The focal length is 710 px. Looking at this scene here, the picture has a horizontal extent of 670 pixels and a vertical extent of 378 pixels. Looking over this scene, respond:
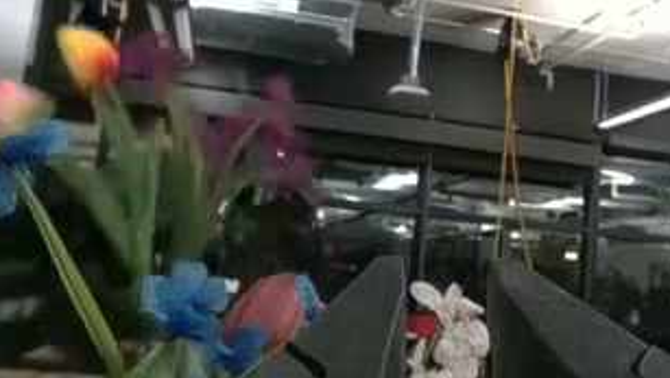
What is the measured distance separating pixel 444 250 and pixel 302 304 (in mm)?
4652

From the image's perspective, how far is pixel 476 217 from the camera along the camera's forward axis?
4.918 m

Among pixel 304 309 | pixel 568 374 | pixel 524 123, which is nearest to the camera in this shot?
pixel 568 374

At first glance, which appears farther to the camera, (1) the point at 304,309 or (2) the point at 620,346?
(1) the point at 304,309

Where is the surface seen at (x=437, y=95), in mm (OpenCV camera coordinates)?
(742, -672, 5034)

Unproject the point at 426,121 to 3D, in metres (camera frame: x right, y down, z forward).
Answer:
(0.658, -0.480, 4.996)

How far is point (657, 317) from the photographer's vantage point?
15.578 feet

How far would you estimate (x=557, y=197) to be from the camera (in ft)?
16.094

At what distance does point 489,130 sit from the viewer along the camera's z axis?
16.345 ft

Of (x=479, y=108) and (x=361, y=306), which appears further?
(x=479, y=108)

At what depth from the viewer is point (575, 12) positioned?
4137 millimetres

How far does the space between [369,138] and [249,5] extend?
4.203 ft

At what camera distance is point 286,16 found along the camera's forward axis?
14.328 feet

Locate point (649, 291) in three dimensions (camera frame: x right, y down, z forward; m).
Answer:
(2.189, 0.713, 4.785)

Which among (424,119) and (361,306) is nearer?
(361,306)

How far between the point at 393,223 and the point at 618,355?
192.40 inches

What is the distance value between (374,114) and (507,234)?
49.37 inches

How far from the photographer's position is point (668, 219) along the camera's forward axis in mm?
4860

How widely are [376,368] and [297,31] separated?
4.564 m

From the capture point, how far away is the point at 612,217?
488.3 cm

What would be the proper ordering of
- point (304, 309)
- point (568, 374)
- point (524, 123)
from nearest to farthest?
point (568, 374)
point (304, 309)
point (524, 123)

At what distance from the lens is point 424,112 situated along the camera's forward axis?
5.015m

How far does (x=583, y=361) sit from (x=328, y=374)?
1.03 inches
